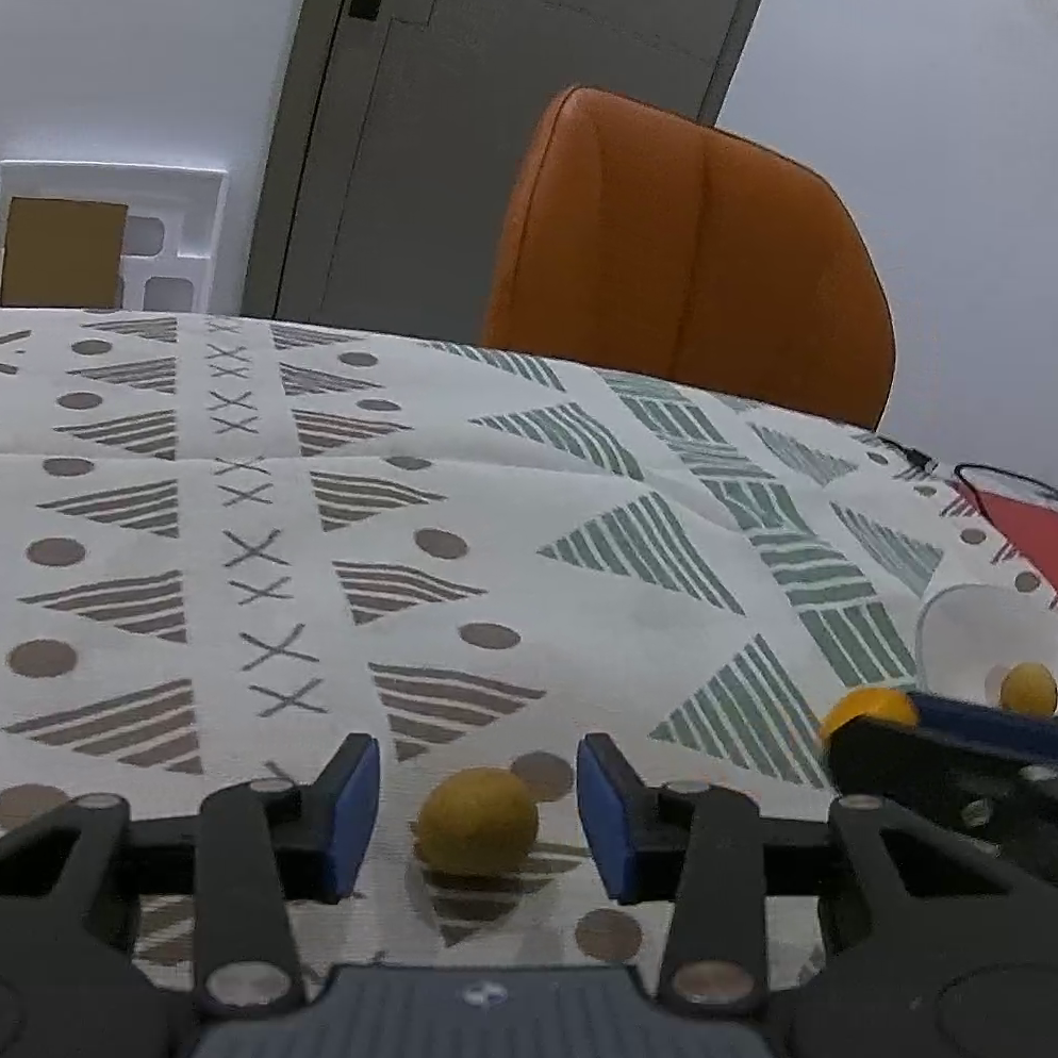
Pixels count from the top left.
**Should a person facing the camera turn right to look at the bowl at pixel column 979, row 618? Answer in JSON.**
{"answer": "no"}

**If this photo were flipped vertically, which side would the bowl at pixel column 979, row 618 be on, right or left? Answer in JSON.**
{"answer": "right"}

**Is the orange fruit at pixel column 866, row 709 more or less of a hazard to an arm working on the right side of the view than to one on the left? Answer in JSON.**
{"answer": "more"}

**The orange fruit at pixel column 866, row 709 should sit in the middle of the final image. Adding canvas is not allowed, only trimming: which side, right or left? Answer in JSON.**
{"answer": "left"}

